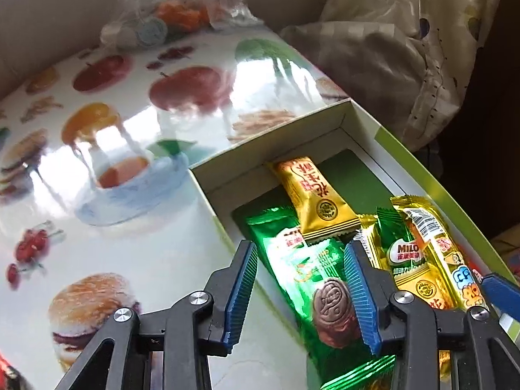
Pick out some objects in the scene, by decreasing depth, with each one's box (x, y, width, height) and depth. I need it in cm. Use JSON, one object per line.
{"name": "yellow candy wrapper", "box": [391, 195, 97, 115], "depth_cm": 17.0}
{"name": "yellow candy wrapper", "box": [354, 214, 36, 58], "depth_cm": 16.4}
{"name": "green snack packet", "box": [377, 207, 48, 69], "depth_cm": 16.2}
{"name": "yellow candy wrapper", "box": [272, 157, 88, 85], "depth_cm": 16.1}
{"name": "yellow snack stick packet", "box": [395, 264, 61, 116], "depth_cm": 14.5}

